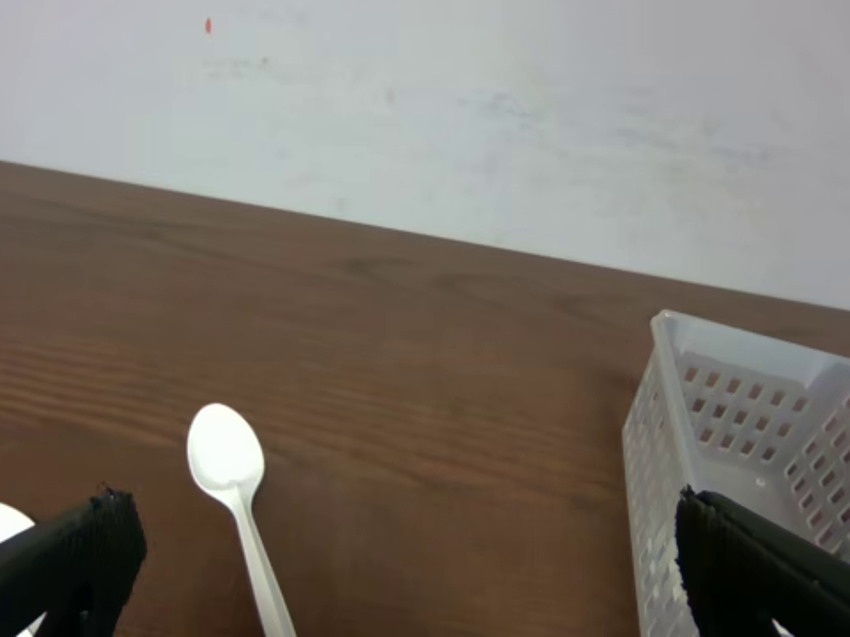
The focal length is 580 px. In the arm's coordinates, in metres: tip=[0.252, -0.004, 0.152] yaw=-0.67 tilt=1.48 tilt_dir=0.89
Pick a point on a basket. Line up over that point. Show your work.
Basket: pixel (765, 423)
Where the gripper would land: below the image
Gap right in the image ≈ 0.263 m
Gap up in the image ≈ 0.219 m
Image right, in the arm's axes = (cos(yaw), sin(yaw)) = (cos(-0.67), sin(-0.67)) = (0.784, -0.621)
Image up, in the arm's axes = (-sin(yaw), cos(yaw)) = (0.621, 0.784)
Move = gap right × image right + gap up × image up = 0.263 × (0.784, -0.621) + 0.219 × (0.621, 0.784) = (0.342, 0.008) m
New position = tip + move = (0.252, -0.004) + (0.342, 0.008) = (0.594, 0.004) m
Length of the move = √(0.342² + 0.008²) = 0.342 m
Lined up already (within 0.02 m)? 0.342 ≥ 0.02, so no
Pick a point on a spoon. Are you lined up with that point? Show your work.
Spoon: pixel (224, 448)
Where the gripper would land: below the image
Gap right in the image ≈ -0.069 m
Gap up in the image ≈ 0.162 m
Image right, in the arm's axes = (cos(yaw), sin(yaw)) = (cos(-0.67), sin(-0.67)) = (0.784, -0.621)
Image up, in the arm's axes = (-sin(yaw), cos(yaw)) = (0.621, 0.784)
Move = gap right × image right + gap up × image up = -0.069 × (0.784, -0.621) + 0.162 × (0.621, 0.784) = (0.047, 0.170) m
New position = tip + move = (0.252, -0.004) + (0.047, 0.170) = (0.299, 0.166) m
Length of the move = √(0.047² + 0.170²) = 0.176 m
Lined up (within 0.02 m)? 0.176 ≥ 0.02, so no
